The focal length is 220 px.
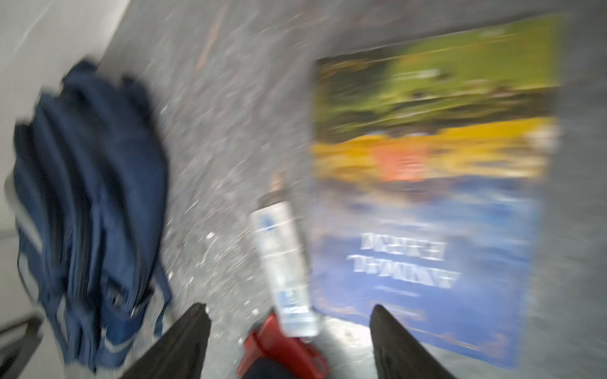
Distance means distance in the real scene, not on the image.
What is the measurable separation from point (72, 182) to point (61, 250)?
136mm

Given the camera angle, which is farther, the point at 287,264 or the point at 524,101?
the point at 287,264

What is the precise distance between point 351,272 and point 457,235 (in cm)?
8.6

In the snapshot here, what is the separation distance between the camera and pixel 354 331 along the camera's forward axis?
0.713 ft

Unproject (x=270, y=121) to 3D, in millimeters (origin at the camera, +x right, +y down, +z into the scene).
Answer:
(-37, -69, 230)

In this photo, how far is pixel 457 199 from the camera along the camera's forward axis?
0.165 m

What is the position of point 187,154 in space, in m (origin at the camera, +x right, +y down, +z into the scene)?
(-0.156, -0.044, 0.280)

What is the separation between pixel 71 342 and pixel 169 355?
47.8 centimetres

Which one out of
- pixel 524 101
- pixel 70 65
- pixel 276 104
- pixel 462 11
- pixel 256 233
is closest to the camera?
pixel 524 101

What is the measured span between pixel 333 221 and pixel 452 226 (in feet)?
0.296

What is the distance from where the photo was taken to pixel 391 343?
0.250 ft

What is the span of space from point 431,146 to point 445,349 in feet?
0.527

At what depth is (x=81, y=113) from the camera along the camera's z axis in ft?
0.822

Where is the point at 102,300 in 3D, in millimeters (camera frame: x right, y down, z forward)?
(-302, 156, 305)

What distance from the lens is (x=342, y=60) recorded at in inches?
7.13

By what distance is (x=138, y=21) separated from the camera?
0.977 feet

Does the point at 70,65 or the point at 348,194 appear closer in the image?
the point at 348,194

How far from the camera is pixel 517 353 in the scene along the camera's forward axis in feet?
0.521

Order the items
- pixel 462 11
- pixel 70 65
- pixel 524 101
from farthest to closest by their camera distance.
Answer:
pixel 70 65, pixel 462 11, pixel 524 101

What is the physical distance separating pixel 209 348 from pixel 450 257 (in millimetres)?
319

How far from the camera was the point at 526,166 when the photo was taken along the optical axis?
14.9cm

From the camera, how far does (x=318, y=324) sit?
0.753ft
